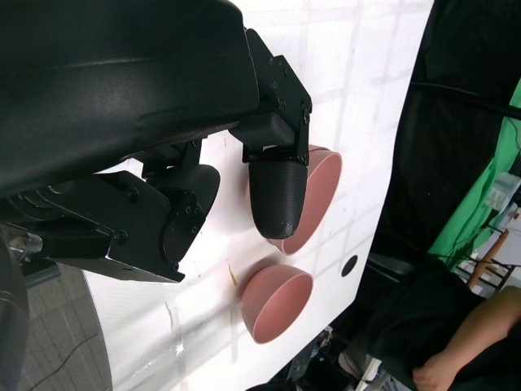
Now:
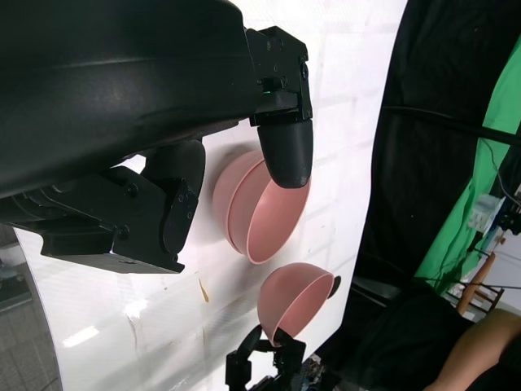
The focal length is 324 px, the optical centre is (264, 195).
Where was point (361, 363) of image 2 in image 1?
[372, 334]
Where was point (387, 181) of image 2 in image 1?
[405, 158]
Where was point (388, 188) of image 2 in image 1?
[406, 166]
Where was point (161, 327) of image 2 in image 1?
[194, 310]
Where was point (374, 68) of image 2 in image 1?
[405, 49]
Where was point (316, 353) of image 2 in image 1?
[329, 325]
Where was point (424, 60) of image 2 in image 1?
[452, 34]
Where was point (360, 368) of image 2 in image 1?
[371, 339]
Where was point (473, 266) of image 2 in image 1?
[484, 241]
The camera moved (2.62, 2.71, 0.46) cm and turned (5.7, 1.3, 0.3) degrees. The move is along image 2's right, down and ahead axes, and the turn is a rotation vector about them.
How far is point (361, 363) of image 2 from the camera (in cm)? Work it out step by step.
Same point in image 1: (372, 334)
Lens distortion: small
Without the rotation = (372, 334) rotated by (-5.7, -1.3, -0.3) degrees = (370, 372)
Parallax in x = 370 - 361 = 9 px, too small to triangulate
Depth ≈ 91.4 cm
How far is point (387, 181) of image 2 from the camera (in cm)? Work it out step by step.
Same point in image 1: (405, 158)
Lens distortion: small
Without the rotation = (405, 158) rotated by (-5.7, -1.3, -0.3) degrees = (395, 190)
Parallax in y = 190 - 181 = 9 px, too small to triangulate
Depth ≈ 95.6 cm
